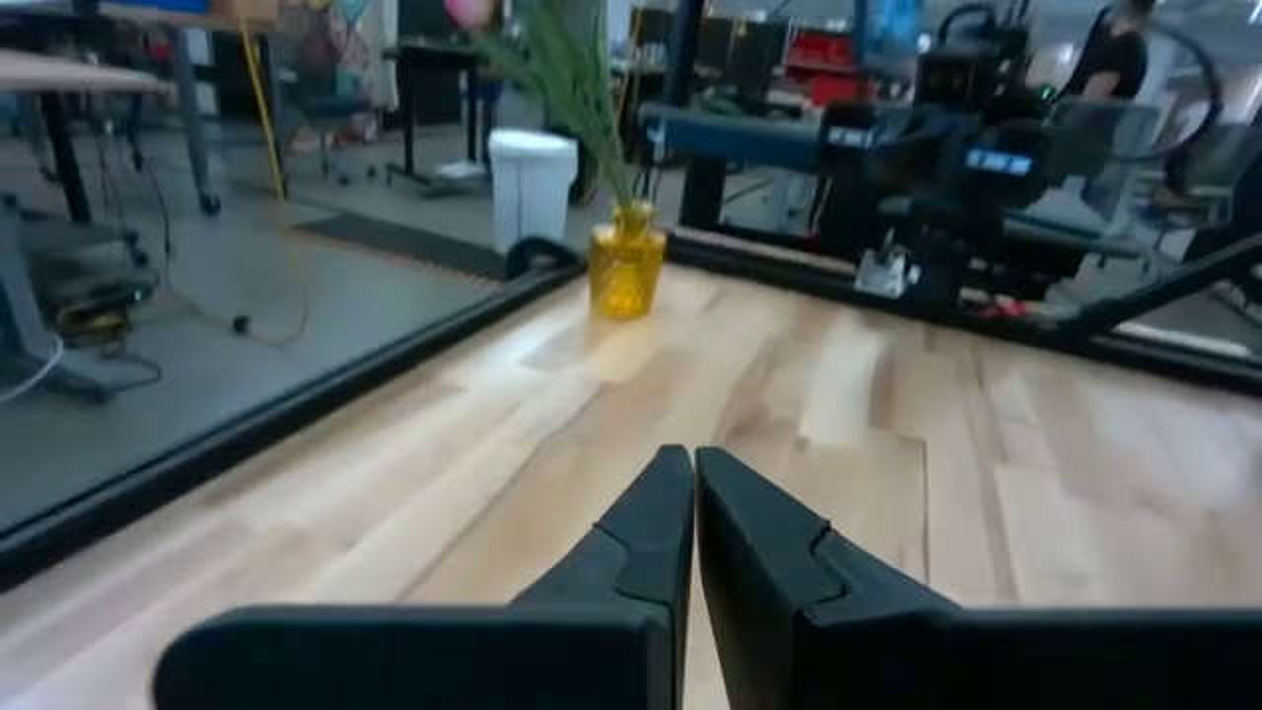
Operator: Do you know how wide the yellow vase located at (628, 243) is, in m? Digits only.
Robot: 0.067
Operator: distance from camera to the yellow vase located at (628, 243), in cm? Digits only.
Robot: 59.3
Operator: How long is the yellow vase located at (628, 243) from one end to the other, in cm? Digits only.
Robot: 10.3
